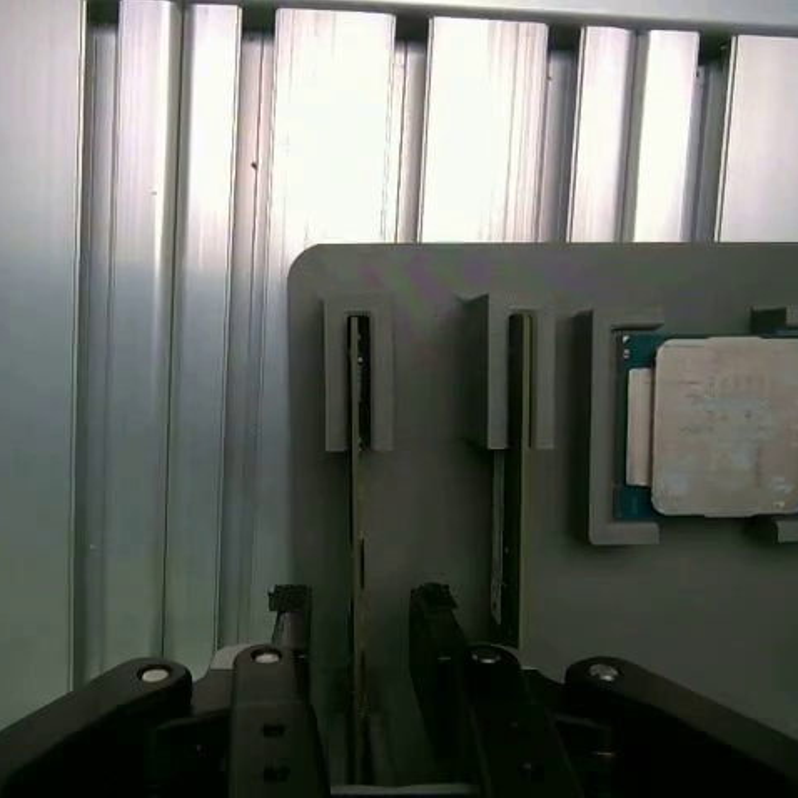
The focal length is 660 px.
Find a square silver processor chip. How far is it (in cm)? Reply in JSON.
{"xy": [728, 393], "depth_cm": 15.5}
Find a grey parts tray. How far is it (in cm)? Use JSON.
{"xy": [743, 615], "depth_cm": 17.3}
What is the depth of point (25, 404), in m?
0.17
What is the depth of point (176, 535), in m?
0.18
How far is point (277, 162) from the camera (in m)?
0.17
